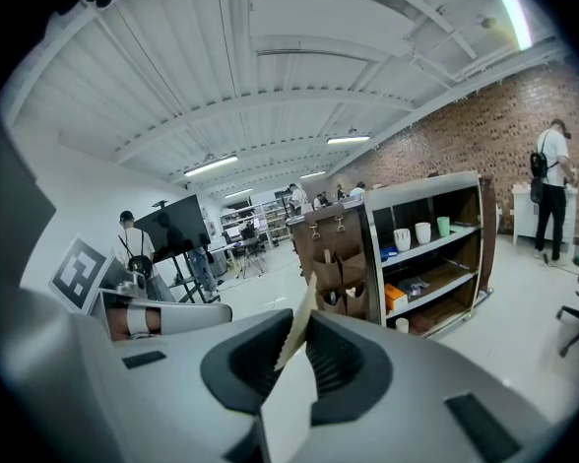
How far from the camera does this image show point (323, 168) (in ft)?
15.337

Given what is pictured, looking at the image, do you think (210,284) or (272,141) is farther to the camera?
(272,141)

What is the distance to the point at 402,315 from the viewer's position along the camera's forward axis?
0.733 metres

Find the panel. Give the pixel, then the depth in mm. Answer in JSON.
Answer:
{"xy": [336, 262], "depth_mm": 513}

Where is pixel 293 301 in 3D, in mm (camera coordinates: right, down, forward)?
(51, 926, 1834)

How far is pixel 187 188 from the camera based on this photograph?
3917 mm

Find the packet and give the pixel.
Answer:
(302, 317)

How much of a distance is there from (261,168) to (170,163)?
245.3 centimetres

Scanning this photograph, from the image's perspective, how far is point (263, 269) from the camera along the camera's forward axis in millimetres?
3292

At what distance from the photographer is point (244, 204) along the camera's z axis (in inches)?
180.31

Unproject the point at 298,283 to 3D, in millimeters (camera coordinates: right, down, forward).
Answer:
(144, 824, 2277)

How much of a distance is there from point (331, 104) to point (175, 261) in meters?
3.703

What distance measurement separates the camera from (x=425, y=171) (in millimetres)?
2160

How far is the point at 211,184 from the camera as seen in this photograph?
13.822 ft

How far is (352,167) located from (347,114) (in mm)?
2099

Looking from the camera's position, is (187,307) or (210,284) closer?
(187,307)

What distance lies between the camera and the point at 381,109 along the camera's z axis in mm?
2251

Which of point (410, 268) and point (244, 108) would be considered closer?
point (410, 268)

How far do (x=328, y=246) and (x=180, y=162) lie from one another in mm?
3758
